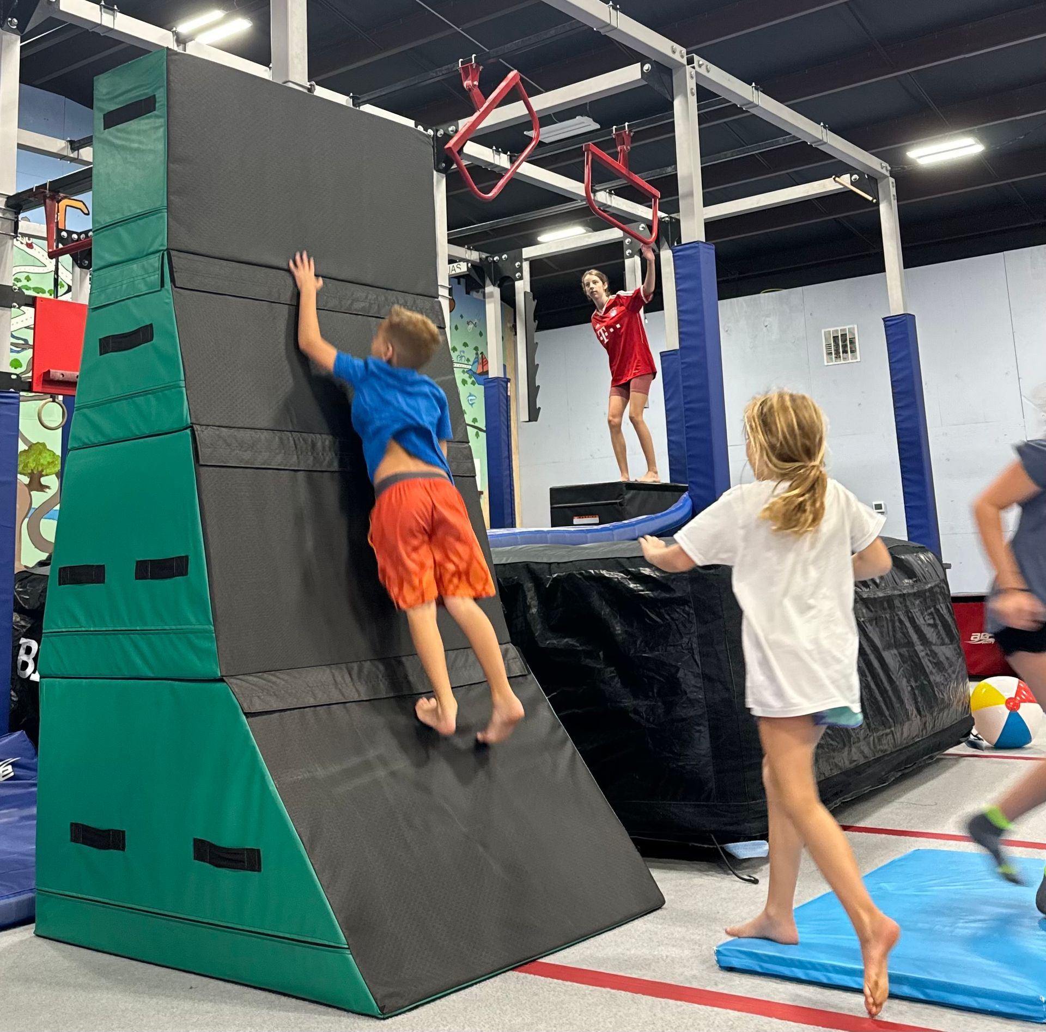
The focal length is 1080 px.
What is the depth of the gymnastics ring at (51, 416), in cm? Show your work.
Opposite edges: (51, 397), (51, 430)
Real size ≈ 24.9 cm
Size in pixels = 430 - 397 = 33 px
Depth = focal length · real size / size in pixels = 1080 · 24.9 / 33 = 814.9 cm
